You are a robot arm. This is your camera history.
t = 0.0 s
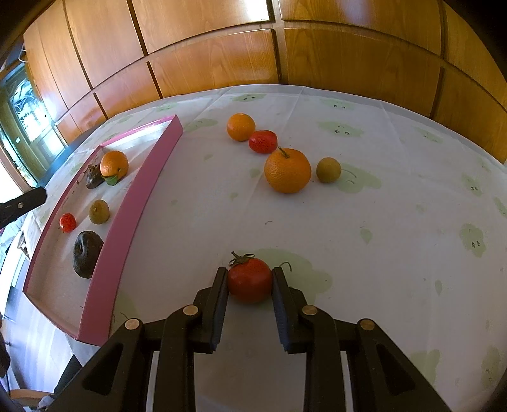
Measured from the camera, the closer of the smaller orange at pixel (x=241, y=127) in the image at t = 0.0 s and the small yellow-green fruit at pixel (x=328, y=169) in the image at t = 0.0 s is the small yellow-green fruit.
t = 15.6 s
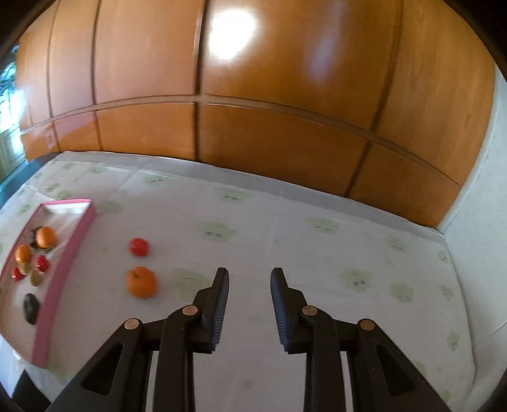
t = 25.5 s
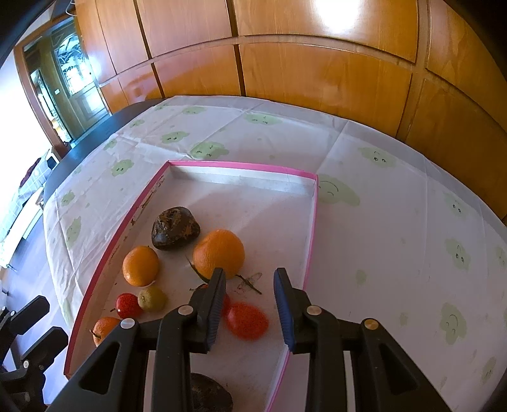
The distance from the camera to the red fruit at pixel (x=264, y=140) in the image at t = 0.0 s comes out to nineteen centimetres.
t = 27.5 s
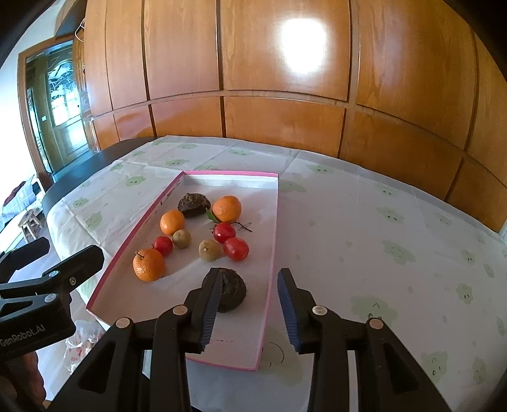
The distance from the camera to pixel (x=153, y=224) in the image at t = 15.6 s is twenty-nine centimetres.
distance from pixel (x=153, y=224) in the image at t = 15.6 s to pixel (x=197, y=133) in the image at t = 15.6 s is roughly twenty-six centimetres
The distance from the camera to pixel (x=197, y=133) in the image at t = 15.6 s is forty-two centimetres.
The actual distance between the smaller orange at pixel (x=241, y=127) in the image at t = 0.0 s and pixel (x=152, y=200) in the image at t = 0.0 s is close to thirteen centimetres.
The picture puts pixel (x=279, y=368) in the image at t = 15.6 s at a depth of seventeen centimetres.
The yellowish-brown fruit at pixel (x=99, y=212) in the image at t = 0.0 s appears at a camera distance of seventeen centimetres.
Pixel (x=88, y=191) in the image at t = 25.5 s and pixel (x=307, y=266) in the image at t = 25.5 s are forty-one centimetres apart.
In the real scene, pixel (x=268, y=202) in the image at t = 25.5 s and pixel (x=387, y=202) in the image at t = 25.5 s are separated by fifteen centimetres, point to point.
